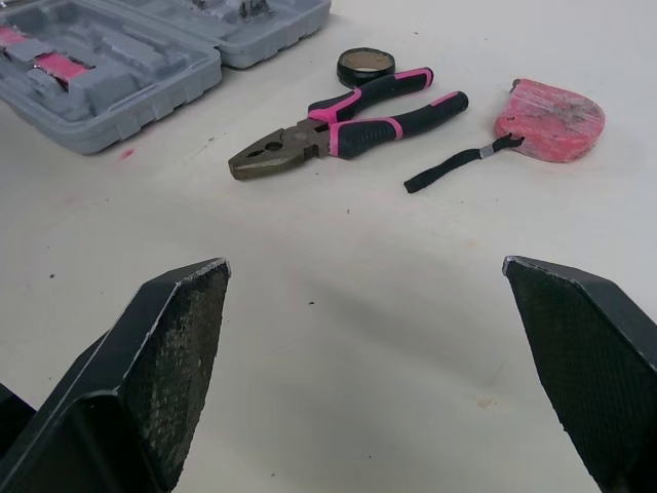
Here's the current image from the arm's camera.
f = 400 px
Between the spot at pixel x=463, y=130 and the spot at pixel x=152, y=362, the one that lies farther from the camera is the spot at pixel x=463, y=130.
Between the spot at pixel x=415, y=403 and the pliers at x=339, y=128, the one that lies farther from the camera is the pliers at x=339, y=128.
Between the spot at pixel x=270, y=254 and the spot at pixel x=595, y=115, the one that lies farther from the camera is the spot at pixel x=595, y=115.
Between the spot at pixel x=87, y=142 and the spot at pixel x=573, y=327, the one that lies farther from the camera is the spot at pixel x=87, y=142.
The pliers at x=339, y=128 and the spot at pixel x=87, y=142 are 150 mm apart.
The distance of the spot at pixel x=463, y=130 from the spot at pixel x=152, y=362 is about 251 mm.
